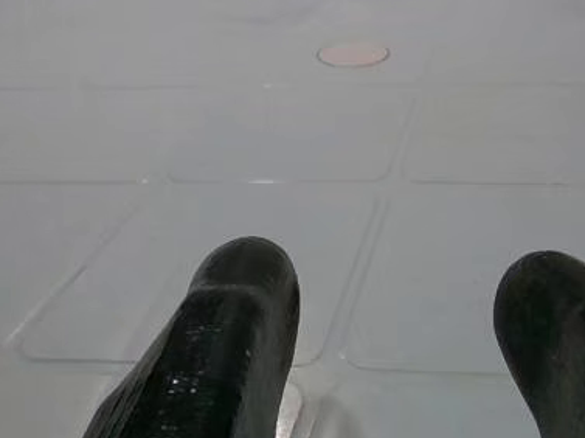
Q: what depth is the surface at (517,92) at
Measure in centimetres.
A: That's 35 cm.
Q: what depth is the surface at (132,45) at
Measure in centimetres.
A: Roughly 47 cm from the viewpoint.
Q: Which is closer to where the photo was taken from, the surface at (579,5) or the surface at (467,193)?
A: The surface at (467,193) sits closer.
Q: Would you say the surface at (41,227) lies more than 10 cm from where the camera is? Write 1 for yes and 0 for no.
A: 1
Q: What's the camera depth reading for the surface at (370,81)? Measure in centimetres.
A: 38 cm from the camera.
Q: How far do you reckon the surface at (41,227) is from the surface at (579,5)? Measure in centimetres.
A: Straight line: 41 cm.
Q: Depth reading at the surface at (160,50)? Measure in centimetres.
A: Roughly 45 cm from the viewpoint.
